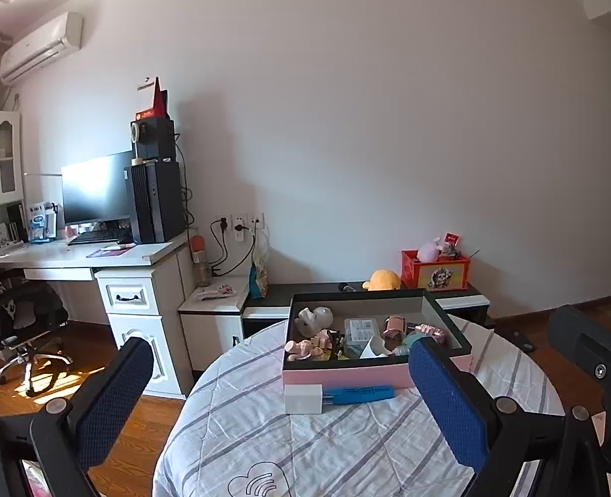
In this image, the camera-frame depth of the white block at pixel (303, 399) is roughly thirty-six centimetres.
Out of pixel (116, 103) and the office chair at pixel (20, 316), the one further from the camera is pixel (116, 103).
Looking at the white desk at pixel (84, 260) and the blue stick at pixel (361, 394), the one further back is the white desk.
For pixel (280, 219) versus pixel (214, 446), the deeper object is pixel (280, 219).
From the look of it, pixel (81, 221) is one hundred forty-two centimetres from the camera.
